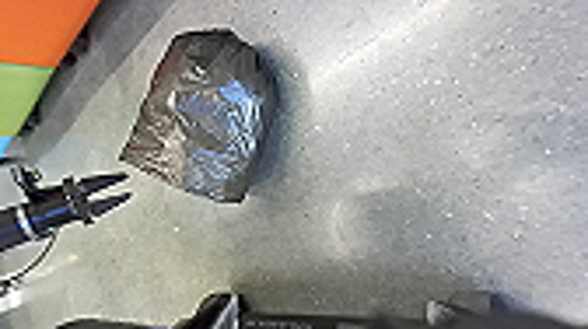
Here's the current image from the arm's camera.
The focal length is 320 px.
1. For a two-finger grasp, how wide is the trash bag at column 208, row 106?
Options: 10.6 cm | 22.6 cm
22.6 cm
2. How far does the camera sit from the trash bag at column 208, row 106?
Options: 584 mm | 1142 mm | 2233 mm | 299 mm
584 mm
